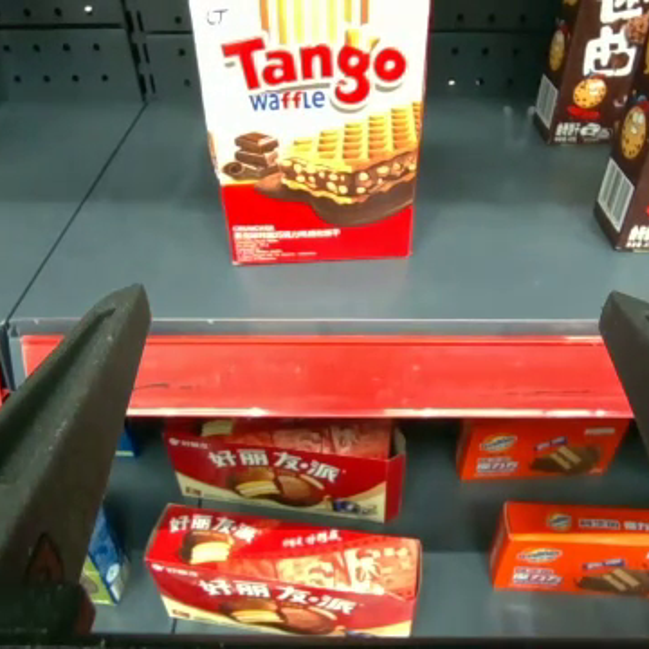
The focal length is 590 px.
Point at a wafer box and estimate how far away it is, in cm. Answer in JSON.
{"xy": [312, 127], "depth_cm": 28.5}
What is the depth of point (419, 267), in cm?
32.9
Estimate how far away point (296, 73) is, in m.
0.27
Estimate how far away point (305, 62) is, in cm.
26.3
